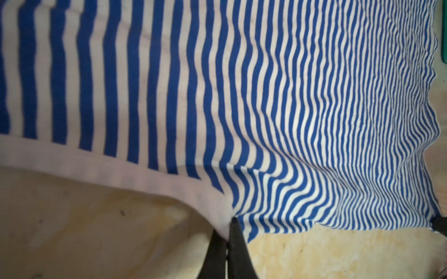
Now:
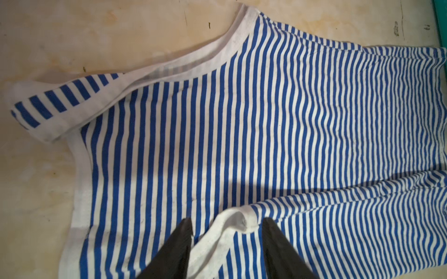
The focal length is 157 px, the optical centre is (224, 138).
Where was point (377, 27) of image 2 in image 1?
out of view
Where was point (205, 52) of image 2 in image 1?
out of view
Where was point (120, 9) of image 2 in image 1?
out of view
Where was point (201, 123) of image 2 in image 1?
out of view
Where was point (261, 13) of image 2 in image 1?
out of view
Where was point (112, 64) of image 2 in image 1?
out of view
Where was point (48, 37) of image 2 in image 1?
out of view
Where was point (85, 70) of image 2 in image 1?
out of view
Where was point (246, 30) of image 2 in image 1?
out of view
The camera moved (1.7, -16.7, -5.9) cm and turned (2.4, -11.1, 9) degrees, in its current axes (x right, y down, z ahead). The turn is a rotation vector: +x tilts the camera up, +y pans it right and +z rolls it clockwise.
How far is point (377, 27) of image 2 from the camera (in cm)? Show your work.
Match in image 1: out of view, so can't triangulate
Depth ≈ 23.3 cm
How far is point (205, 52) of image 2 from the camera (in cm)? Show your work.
Match in image 1: out of view, so can't triangulate
Depth ≈ 16.8 cm
